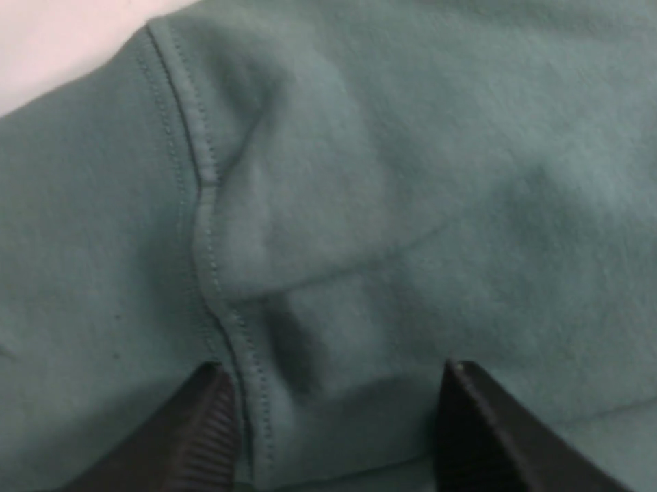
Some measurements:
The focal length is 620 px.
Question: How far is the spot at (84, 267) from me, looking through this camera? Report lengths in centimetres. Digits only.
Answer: 12.1

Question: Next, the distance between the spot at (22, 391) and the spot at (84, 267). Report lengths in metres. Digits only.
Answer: 0.026

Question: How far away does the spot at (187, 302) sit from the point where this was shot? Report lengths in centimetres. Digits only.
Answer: 11.9

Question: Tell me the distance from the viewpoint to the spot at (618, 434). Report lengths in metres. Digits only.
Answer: 0.114

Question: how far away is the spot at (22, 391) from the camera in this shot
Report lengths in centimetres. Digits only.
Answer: 11.7

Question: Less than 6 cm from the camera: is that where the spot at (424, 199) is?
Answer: No

